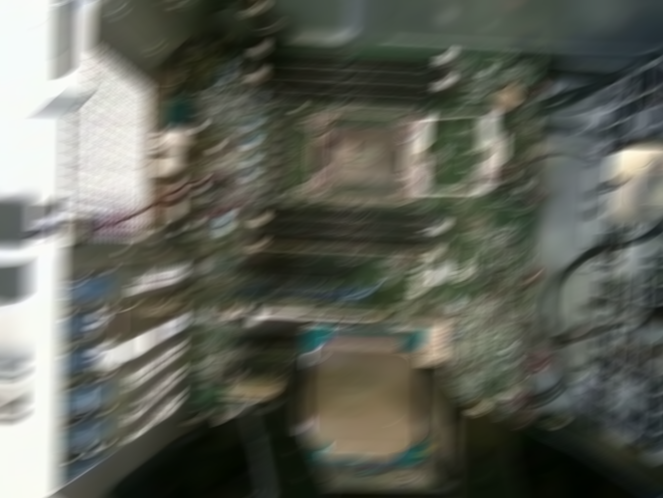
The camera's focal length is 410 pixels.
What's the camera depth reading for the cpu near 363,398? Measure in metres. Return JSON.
{"result_m": 0.158}
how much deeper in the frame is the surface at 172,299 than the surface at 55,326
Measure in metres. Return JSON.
{"result_m": 0.109}
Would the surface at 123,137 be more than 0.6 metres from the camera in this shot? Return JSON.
{"result": false}
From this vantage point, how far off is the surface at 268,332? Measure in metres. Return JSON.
{"result_m": 0.344}
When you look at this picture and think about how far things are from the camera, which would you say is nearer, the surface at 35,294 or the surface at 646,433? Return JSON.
{"result": "surface at 35,294"}
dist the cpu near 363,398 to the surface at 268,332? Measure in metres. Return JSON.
{"result_m": 0.198}
